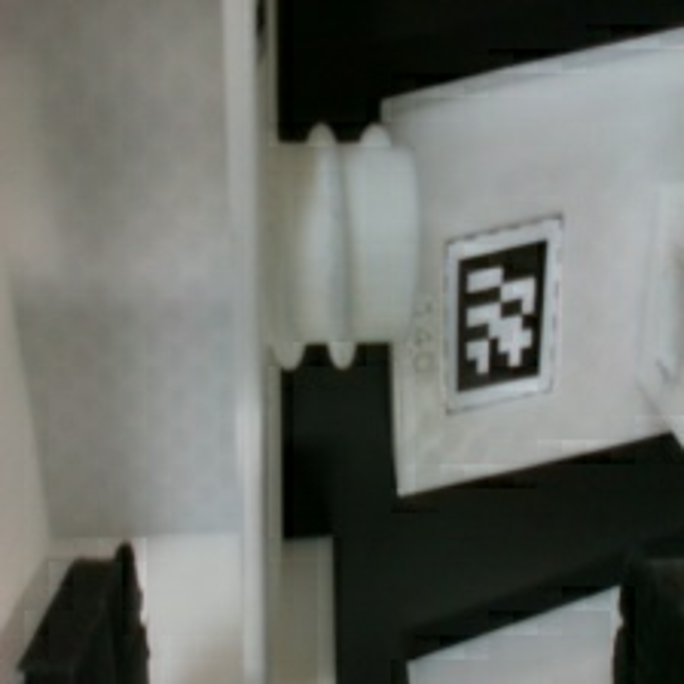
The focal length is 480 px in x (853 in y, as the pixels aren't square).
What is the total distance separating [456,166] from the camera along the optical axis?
0.105 m

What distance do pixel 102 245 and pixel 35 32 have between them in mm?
28

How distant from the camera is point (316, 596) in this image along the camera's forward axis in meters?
0.128

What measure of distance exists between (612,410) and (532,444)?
0.020 meters

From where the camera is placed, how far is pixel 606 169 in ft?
0.352

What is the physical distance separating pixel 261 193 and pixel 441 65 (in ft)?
0.181

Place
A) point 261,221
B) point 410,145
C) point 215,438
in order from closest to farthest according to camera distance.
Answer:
point 261,221 → point 410,145 → point 215,438

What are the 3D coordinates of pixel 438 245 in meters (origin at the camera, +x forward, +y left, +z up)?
(0.108, -0.021, 0.011)

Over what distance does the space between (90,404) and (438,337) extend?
88 millimetres

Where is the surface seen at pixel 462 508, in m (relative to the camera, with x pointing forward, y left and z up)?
(0.142, -0.034, -0.029)

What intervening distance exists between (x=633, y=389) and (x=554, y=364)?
2.1 centimetres

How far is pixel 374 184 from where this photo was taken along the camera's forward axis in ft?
0.269

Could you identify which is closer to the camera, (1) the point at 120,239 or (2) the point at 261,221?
(2) the point at 261,221

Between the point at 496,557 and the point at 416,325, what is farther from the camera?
the point at 496,557

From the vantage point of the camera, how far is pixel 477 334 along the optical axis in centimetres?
11.5

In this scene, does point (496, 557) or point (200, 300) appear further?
point (496, 557)

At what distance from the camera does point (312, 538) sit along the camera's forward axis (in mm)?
140

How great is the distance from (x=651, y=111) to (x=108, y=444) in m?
0.138

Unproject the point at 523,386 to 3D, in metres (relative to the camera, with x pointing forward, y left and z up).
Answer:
(0.120, -0.044, -0.007)

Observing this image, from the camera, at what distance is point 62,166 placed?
0.107 meters

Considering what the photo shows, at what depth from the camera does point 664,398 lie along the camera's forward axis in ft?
0.345

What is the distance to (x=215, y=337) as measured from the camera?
122 mm

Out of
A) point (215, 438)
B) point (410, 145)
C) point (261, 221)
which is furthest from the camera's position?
point (215, 438)
